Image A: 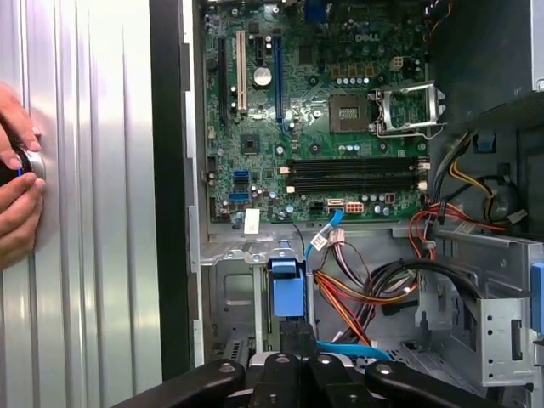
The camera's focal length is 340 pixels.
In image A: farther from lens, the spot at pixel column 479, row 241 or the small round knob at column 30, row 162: The small round knob at column 30, row 162.
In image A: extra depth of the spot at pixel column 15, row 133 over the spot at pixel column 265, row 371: 0.254 metres.
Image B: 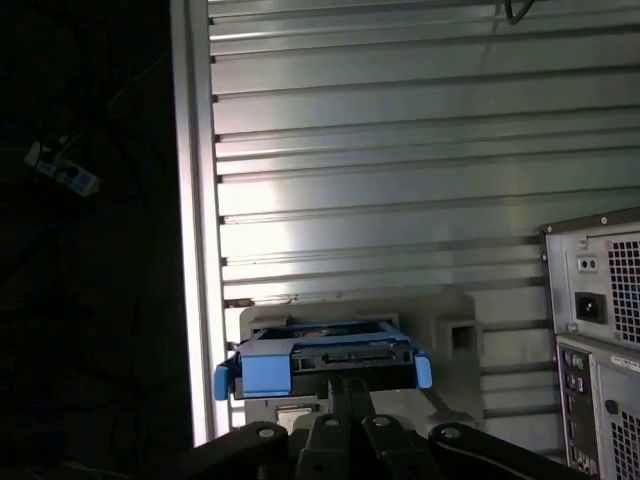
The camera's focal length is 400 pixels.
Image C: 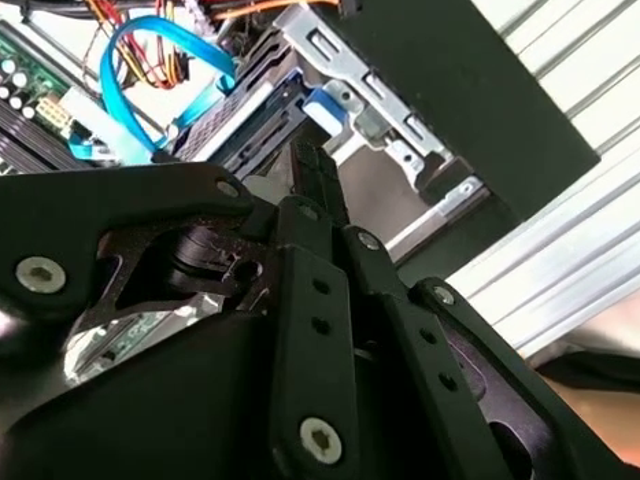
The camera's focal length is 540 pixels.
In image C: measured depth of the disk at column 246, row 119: 0.212 metres.
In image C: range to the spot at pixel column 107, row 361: 0.450 metres.
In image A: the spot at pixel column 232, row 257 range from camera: 0.233 metres.
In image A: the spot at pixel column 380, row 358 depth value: 0.258 metres.
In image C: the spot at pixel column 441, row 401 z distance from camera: 0.083 metres.
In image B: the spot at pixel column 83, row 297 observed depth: 1.195 metres.
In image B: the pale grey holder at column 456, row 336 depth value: 0.349 metres.
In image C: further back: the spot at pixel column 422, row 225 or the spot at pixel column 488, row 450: The spot at pixel column 422, row 225.
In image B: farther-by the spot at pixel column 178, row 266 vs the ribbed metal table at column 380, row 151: 0.824 metres.
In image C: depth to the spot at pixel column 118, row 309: 0.098 metres.
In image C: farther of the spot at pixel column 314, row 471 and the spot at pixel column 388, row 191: The spot at pixel column 388, row 191.
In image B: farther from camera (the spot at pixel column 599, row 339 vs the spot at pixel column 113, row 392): The spot at pixel column 113, row 392.
